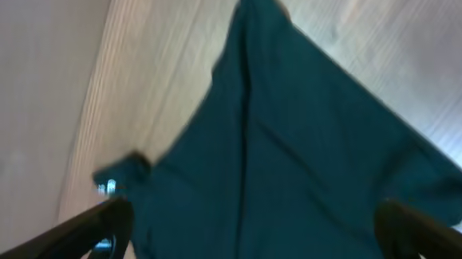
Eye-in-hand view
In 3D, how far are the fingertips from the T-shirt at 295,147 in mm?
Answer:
approximately 294 mm
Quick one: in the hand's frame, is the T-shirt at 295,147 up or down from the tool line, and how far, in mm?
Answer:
132 mm down
